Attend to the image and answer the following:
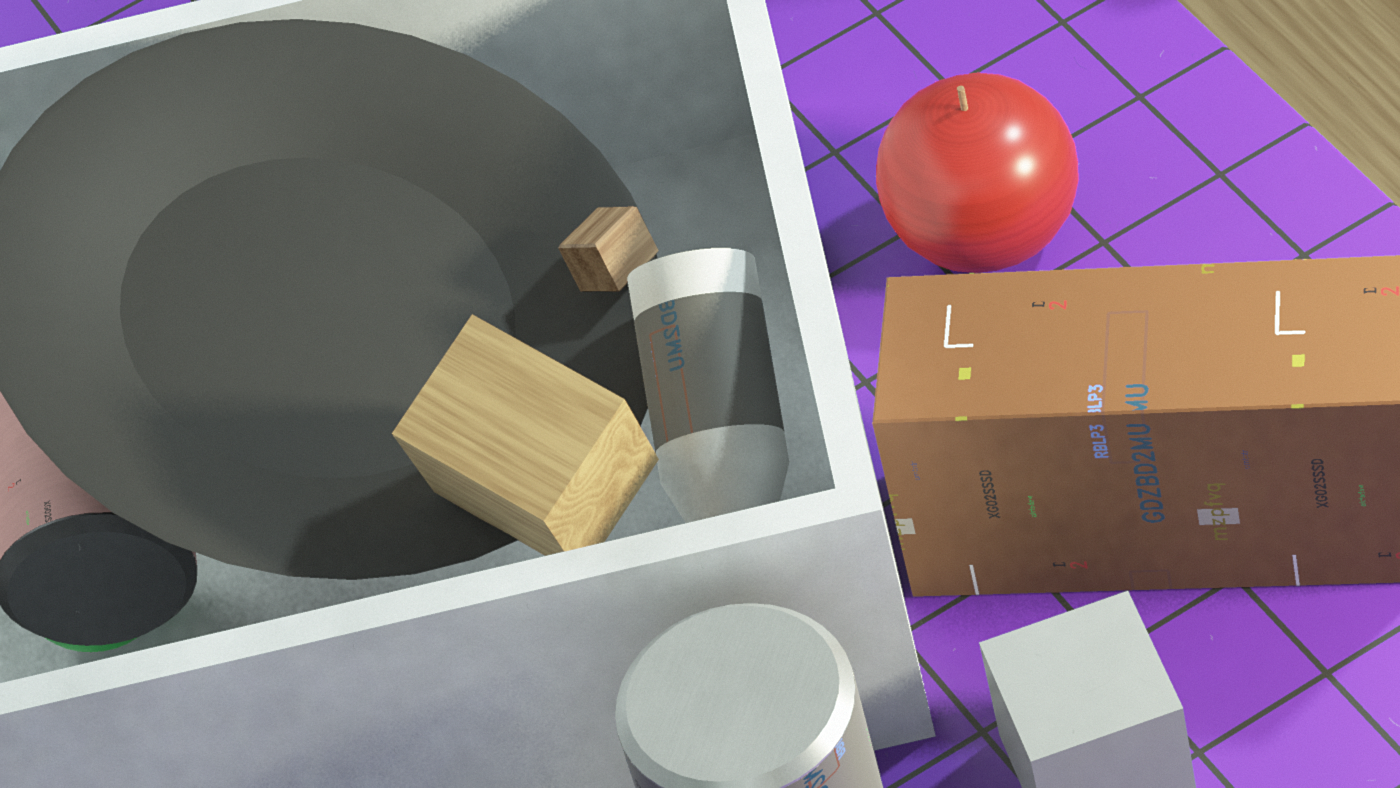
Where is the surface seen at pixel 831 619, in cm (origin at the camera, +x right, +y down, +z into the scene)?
(4.2, 7.1, 141.4)

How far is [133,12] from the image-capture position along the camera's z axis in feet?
5.792

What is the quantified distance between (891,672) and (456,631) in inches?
5.77

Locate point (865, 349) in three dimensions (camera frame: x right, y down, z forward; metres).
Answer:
(0.059, -0.016, 1.582)

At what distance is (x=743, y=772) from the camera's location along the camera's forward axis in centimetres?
133.4

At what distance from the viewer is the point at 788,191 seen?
1472 millimetres

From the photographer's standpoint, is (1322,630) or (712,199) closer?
(1322,630)

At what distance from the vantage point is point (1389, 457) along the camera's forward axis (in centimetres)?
142.3

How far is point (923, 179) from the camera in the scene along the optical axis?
5.095 feet

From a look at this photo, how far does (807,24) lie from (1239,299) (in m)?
0.305

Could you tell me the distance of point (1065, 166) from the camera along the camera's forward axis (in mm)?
1562

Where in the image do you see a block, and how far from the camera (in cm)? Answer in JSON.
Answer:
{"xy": [607, 249], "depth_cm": 149.1}

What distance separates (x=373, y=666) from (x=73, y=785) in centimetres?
10.7

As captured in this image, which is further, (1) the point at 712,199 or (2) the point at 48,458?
(1) the point at 712,199

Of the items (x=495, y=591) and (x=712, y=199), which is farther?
(x=712, y=199)

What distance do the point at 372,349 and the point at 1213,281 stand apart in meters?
0.281

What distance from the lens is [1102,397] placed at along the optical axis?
1.425 meters

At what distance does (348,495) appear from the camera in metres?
1.456
